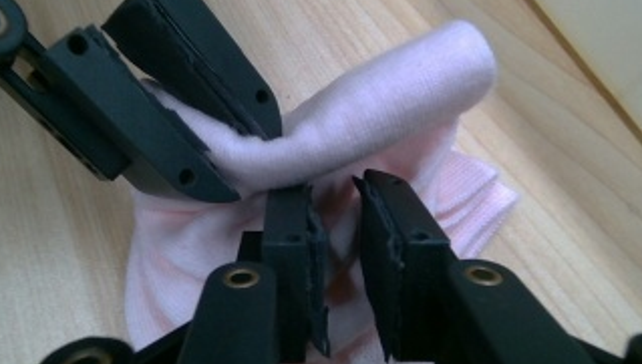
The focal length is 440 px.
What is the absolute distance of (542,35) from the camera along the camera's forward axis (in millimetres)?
170

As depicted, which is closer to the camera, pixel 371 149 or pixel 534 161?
pixel 371 149

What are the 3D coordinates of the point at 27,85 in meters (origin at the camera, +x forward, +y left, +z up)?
(0.066, 0.046, 0.015)

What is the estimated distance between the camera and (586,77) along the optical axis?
16.3cm

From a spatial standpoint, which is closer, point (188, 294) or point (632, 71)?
point (188, 294)

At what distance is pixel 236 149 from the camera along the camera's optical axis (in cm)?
8.4

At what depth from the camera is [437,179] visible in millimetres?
118

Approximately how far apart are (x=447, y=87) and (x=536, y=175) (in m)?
0.074

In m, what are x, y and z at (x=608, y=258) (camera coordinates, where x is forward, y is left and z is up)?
(0.131, -0.083, -0.022)

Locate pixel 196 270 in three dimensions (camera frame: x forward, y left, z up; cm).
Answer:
(9.6, 2.8, -2.0)

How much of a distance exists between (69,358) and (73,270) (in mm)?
67

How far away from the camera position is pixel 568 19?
161 millimetres

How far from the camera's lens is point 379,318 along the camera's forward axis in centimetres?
7.6

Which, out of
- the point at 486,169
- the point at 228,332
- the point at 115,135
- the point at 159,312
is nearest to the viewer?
the point at 228,332

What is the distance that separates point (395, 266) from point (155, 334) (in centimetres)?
5.7

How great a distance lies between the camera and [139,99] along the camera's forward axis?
0.228 ft

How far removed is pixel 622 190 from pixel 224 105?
5.07 inches

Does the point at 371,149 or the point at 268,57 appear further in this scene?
the point at 268,57

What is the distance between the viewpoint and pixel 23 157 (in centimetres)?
11.6

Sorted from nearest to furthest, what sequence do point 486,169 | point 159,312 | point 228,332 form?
point 228,332 < point 159,312 < point 486,169

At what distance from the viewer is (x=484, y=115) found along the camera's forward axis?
148mm

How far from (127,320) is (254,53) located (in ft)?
0.298

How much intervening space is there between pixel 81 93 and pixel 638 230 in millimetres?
153
